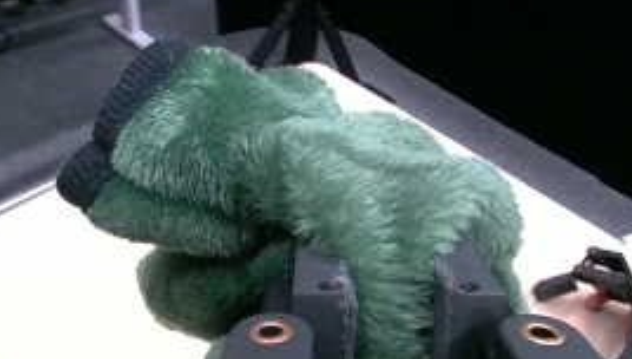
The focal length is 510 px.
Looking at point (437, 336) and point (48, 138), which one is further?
point (48, 138)

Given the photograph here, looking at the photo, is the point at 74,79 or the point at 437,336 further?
the point at 74,79

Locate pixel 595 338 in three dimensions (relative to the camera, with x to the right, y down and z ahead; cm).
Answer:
(27.0, 15.4, 47.4)

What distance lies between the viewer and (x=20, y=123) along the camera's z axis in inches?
60.38

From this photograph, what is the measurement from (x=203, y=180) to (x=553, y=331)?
0.072m

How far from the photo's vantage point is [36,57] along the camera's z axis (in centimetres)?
177.4

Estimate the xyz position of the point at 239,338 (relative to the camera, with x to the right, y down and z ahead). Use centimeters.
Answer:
(-1.1, 2.2, 6.9)

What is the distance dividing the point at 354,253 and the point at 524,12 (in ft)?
4.488

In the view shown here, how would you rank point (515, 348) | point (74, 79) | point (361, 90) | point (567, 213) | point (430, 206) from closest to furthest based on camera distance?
1. point (515, 348)
2. point (430, 206)
3. point (567, 213)
4. point (361, 90)
5. point (74, 79)

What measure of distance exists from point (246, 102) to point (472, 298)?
69 millimetres

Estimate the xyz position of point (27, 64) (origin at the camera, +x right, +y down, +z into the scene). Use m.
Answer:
(-0.953, -0.375, 1.744)

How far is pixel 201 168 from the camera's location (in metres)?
0.108

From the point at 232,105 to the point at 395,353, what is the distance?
0.066 meters

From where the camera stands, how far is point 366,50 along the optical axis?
6.597 ft

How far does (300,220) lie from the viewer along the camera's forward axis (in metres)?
0.097

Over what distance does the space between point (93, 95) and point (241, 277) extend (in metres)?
1.732

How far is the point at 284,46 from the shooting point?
184.0 cm

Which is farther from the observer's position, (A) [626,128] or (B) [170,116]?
(A) [626,128]

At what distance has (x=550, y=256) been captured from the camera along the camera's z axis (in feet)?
1.789

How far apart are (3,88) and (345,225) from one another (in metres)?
1.850

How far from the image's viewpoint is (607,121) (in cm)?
123.1

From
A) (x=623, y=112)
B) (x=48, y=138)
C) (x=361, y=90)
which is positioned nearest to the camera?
(x=361, y=90)

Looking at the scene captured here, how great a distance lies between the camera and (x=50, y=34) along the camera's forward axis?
1891 mm
